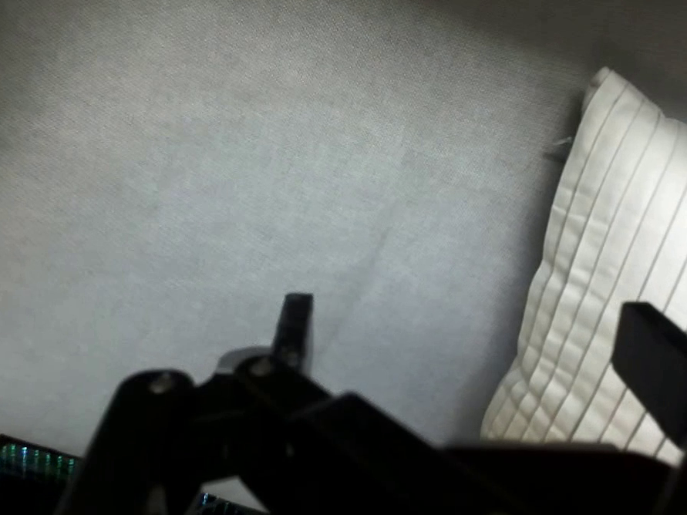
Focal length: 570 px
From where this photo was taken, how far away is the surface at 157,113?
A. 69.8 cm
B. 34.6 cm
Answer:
B. 34.6 cm
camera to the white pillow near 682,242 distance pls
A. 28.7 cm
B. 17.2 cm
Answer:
A. 28.7 cm
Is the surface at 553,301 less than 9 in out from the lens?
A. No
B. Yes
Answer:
A. No
